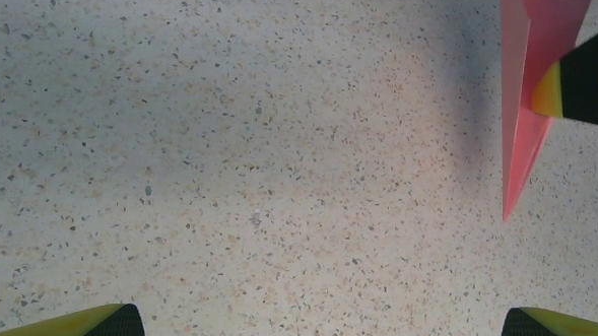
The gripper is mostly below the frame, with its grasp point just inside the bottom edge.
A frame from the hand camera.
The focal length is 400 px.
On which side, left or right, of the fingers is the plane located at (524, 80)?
Right

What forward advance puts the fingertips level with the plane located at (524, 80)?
About 7.9 inches

